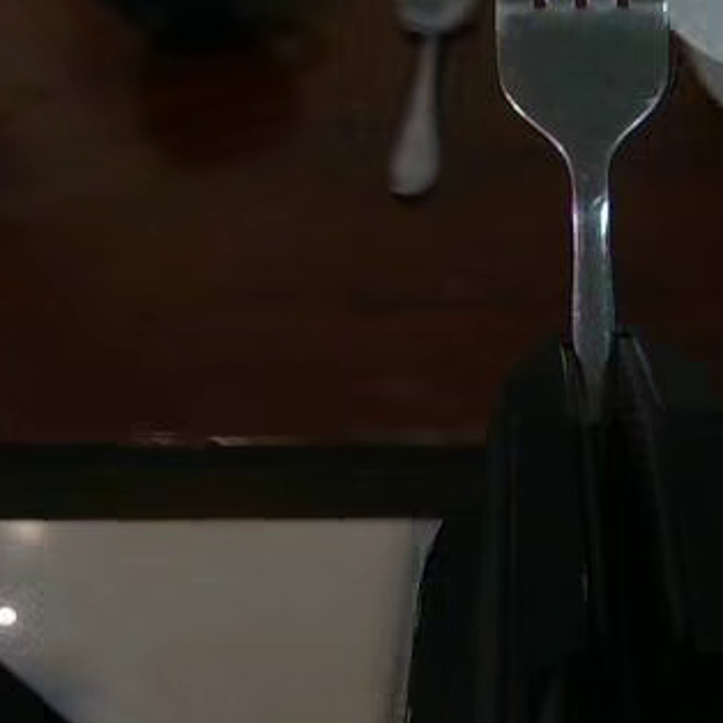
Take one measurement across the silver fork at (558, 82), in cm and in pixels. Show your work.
Physical size ~ 2.3 cm
Edges: (500, 82), (668, 82)
Size in pixels = 668 - 500 = 168 px
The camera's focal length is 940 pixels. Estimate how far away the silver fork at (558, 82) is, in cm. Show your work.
Depth = focal length * physical size / size in pixels = 940 * 2.3 / 168 = 12.9 cm
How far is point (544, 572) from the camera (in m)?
0.07
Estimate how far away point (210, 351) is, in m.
0.31
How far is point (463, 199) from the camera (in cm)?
35.3
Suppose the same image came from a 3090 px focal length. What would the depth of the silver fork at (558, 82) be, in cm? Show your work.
Depth = focal length * physical size / size in pixels = 3090 * 2.3 / 168 = 42.3 cm
